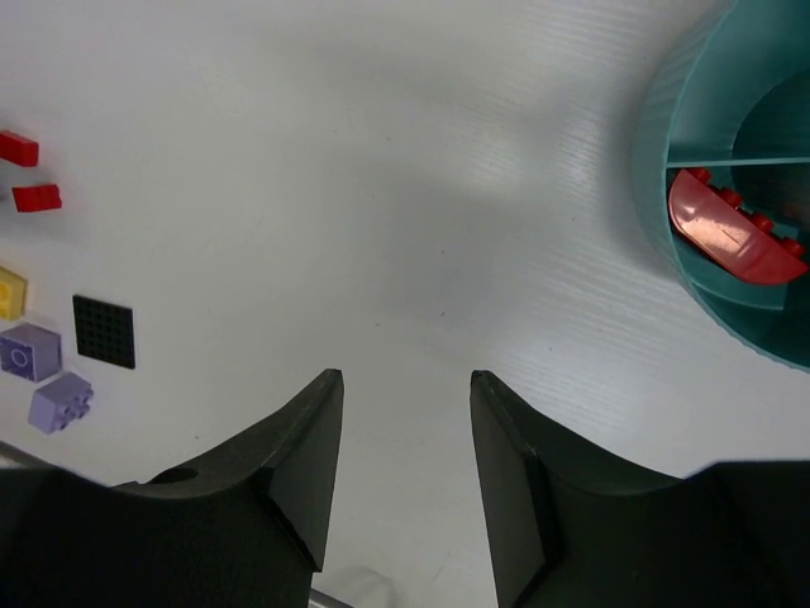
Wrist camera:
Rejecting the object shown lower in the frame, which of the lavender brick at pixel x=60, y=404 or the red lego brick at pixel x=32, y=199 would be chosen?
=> The red lego brick
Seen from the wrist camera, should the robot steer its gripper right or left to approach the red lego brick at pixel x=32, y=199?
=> Left
